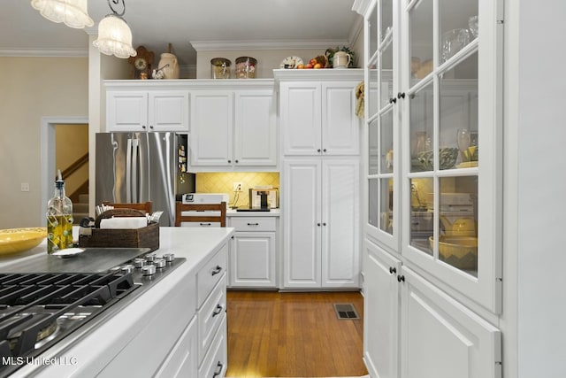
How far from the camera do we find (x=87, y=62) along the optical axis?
430 centimetres

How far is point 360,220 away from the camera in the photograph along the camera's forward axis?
3395 millimetres

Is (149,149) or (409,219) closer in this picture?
(409,219)

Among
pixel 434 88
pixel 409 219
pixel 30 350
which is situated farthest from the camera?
pixel 409 219

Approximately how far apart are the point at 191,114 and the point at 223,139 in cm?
47

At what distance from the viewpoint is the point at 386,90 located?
1.60 metres

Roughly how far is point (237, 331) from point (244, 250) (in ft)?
3.49

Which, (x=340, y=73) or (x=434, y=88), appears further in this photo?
(x=340, y=73)

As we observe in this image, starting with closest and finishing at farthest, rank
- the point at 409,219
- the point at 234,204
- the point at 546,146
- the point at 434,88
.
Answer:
1. the point at 546,146
2. the point at 434,88
3. the point at 409,219
4. the point at 234,204

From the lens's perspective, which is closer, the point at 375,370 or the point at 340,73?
the point at 375,370

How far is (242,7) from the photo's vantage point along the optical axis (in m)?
3.20

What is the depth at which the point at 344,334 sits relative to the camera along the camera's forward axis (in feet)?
8.19

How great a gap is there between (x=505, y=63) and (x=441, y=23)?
420 mm

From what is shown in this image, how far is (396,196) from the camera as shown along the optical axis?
1.40m

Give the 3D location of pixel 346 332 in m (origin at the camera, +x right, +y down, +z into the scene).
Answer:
(0.50, 1.13, 2.53)

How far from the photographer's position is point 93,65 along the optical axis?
373 centimetres

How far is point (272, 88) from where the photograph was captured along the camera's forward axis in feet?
12.0

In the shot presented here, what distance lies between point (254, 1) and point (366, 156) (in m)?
2.14

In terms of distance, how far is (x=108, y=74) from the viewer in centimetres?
384

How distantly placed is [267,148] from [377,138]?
2045 millimetres

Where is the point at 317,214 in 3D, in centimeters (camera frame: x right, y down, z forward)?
(37, 27, 341)

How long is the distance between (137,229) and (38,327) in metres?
0.78

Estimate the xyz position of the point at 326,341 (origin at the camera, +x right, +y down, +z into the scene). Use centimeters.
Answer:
(33, 114, 239)
